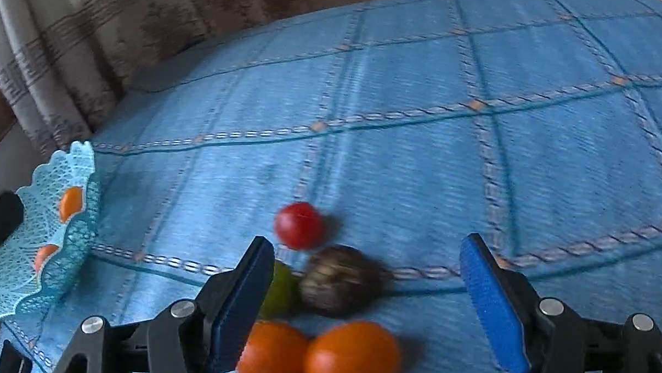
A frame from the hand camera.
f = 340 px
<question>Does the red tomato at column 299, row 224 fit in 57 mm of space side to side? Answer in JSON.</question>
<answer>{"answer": true}</answer>
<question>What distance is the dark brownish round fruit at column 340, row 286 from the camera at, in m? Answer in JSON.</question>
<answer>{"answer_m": 0.153}</answer>
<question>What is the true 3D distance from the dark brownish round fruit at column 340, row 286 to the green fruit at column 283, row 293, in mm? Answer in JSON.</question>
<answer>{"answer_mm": 30}</answer>
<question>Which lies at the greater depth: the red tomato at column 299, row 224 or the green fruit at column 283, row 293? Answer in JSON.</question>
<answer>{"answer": "red tomato"}</answer>
